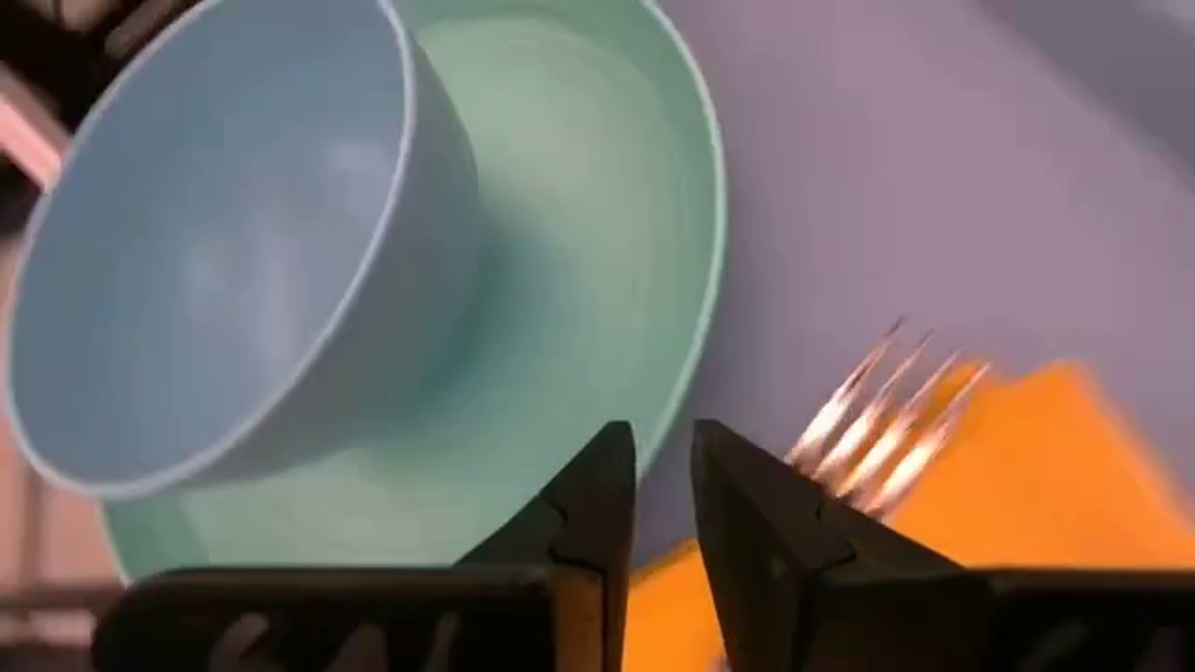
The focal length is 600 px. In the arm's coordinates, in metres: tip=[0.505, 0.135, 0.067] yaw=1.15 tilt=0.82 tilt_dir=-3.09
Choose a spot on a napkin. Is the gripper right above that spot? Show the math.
Napkin: pixel (1065, 486)
Spot straight below the gripper: (732, 470)
Error right in the image ≈ 0.069 m
Error up in the image ≈ -0.007 m
Image right, in the arm's axes = (cos(yaw), sin(yaw)) = (cos(1.15), sin(1.15)) = (0.408, 0.913)
Image up, in the arm's axes = (-sin(yaw), cos(yaw)) = (-0.913, 0.408)
Move = error right × image right + error up × image up = 0.069 × (0.408, 0.913) + (-0.007) × (-0.913, 0.408) = (0.035, 0.060) m
Target = tip + move = (0.505, 0.135) + (0.035, 0.060) = (0.540, 0.195) m
Distance to move = √(0.035² + 0.060²) = 0.069 m
Lined up (within 0.02 m)? 0.069 ≥ 0.02, so no
